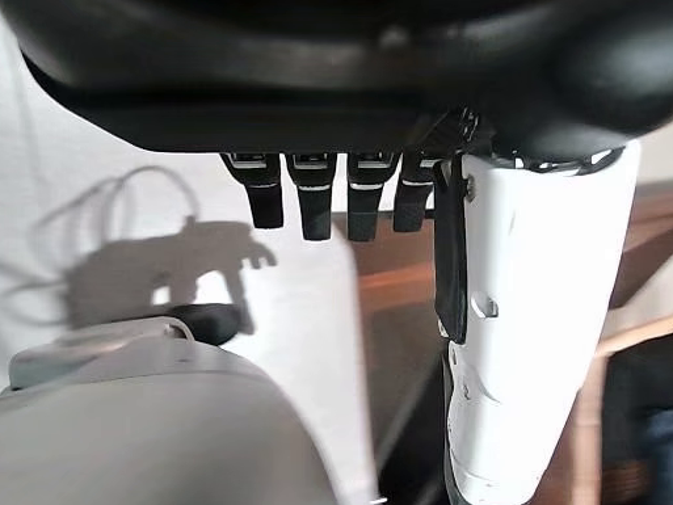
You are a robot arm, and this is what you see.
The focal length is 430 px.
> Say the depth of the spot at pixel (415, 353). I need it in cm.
63.2 cm
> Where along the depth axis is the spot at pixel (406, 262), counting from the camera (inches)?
24.6 in
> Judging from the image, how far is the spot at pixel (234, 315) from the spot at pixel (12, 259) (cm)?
25.5 cm
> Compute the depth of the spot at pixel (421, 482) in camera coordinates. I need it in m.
0.645 m
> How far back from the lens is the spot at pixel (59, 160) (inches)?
19.6 in
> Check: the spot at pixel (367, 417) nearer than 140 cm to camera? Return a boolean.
true
